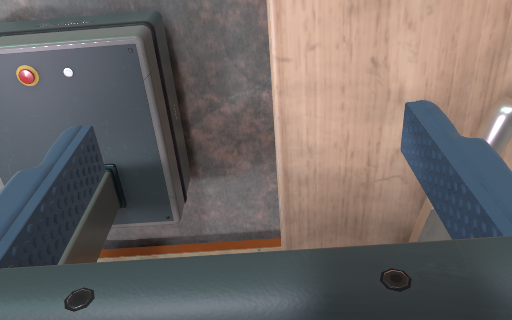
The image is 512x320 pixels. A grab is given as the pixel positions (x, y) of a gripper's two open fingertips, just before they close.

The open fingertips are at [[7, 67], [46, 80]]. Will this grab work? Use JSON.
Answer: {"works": true}

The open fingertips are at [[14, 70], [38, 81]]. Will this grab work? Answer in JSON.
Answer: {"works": true}

